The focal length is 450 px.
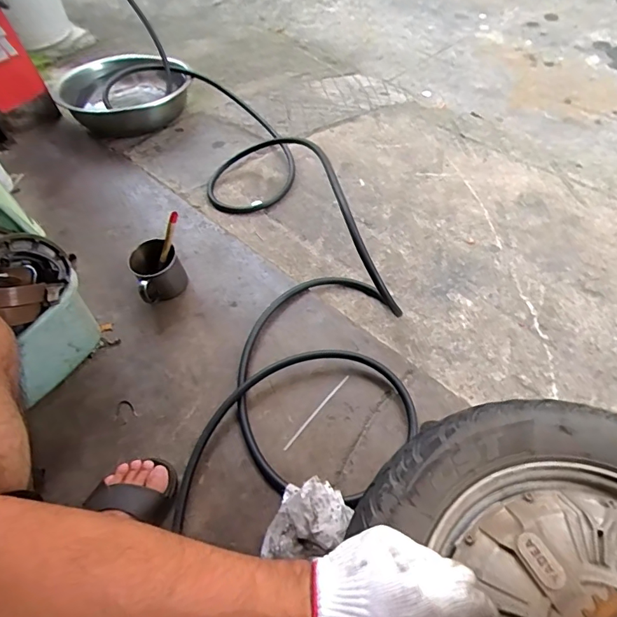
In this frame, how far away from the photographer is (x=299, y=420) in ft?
2.377

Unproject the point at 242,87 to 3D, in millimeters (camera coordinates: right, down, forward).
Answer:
(-215, -716, 1470)

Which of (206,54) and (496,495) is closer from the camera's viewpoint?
(496,495)

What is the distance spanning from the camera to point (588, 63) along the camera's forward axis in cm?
168.9

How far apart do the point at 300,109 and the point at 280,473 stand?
1063 millimetres

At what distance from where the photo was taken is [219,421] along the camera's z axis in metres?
0.719

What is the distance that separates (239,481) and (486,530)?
1.249 feet

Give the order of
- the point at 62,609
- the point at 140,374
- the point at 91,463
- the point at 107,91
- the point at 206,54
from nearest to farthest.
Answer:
the point at 62,609 < the point at 91,463 < the point at 140,374 < the point at 107,91 < the point at 206,54

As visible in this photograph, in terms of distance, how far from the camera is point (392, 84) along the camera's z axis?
165.0 centimetres

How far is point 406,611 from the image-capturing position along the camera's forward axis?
310 millimetres

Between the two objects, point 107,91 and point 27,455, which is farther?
point 107,91

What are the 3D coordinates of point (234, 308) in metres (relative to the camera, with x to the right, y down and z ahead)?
(-0.139, -0.001, 0.851)

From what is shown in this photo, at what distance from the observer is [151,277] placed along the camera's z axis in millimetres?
814

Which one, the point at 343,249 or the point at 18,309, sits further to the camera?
the point at 343,249

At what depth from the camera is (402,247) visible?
37.80 inches

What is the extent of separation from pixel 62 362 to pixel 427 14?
2.015 metres

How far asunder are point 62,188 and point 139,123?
263 mm

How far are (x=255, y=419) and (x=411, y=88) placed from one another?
56.68 inches

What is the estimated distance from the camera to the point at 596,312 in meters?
0.847

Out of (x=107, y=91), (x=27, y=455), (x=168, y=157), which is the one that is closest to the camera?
(x=27, y=455)

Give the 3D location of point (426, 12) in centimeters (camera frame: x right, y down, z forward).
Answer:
(50.6, -127.1, 194.8)

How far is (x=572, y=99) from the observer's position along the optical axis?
1564 mm

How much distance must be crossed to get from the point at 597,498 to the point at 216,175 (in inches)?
38.20
